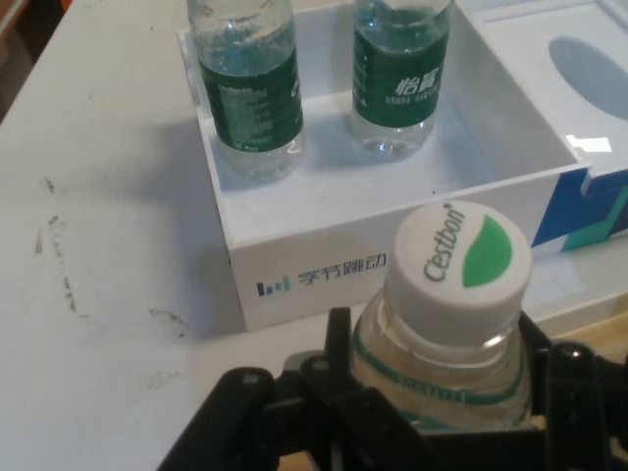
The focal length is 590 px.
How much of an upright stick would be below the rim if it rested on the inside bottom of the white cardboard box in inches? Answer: 3.0
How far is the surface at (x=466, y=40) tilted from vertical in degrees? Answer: 2
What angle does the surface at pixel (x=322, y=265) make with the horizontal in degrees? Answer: 90
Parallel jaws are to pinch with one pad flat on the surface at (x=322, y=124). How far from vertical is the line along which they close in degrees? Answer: 1
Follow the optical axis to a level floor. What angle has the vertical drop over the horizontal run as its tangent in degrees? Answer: 51
